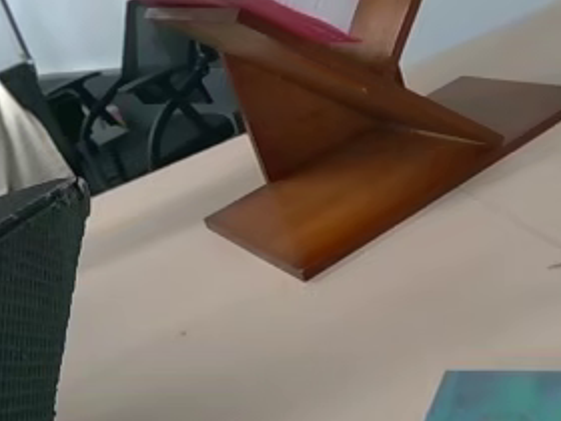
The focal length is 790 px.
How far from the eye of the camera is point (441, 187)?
55.7 centimetres

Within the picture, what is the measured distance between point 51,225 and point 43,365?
1.5cm

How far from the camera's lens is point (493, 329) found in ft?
1.319

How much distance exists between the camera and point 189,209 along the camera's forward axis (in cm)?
71.2

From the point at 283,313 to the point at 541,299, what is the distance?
0.158m

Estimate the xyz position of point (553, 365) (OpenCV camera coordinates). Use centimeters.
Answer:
(12.4, 7.0, 36.5)

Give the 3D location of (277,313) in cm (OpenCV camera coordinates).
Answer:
(-0.1, 6.3, 49.7)

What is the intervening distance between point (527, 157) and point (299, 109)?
0.674 ft

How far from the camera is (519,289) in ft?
1.389

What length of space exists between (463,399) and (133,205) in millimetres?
505

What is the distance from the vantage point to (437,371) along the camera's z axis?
0.391m

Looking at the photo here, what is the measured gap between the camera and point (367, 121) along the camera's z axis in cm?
70.6

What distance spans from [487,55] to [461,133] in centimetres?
25.3

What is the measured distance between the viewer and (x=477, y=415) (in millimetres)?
314

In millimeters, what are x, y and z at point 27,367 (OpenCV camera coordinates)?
(-25, 16, 81)

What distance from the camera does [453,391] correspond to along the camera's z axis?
33.0 centimetres

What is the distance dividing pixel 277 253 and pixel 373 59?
0.495ft

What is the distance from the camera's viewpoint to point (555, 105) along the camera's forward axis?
1.975ft
